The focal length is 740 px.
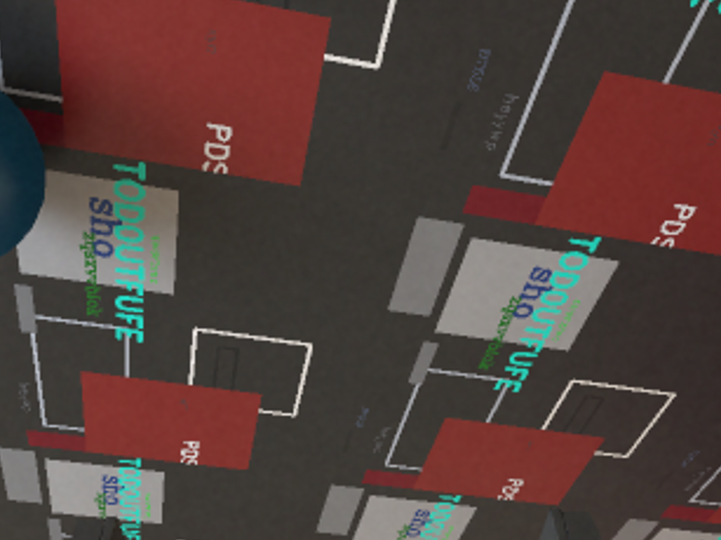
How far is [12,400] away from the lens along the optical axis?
36.5cm

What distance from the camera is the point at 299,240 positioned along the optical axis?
312 mm

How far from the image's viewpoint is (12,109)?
24.6 cm

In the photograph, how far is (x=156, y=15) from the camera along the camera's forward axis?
10.07 inches

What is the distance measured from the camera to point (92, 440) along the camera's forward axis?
38.5cm

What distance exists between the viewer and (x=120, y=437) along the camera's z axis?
1.263ft

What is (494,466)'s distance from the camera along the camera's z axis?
0.409 m

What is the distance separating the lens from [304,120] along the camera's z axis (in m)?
0.280
